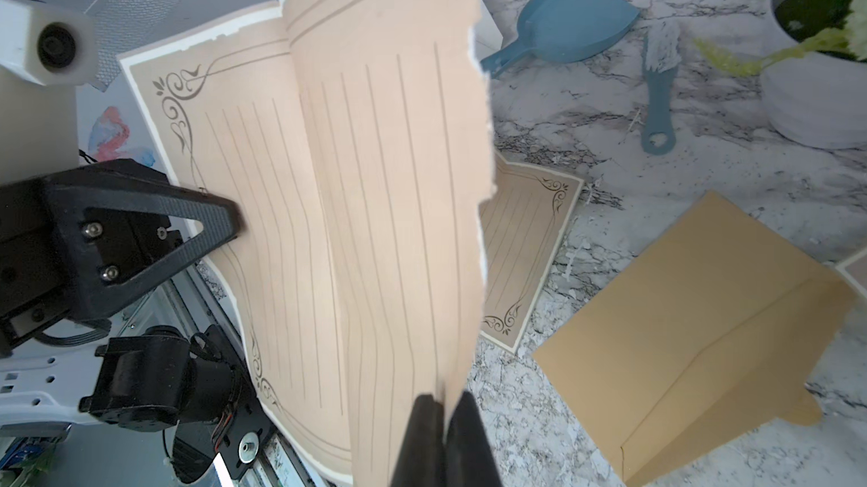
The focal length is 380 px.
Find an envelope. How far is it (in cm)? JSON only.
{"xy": [686, 356], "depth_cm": 30.8}
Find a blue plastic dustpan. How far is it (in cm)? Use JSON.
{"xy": [576, 18], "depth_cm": 50.5}
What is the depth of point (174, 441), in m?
0.477
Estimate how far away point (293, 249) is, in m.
0.174
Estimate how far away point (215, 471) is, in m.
0.450
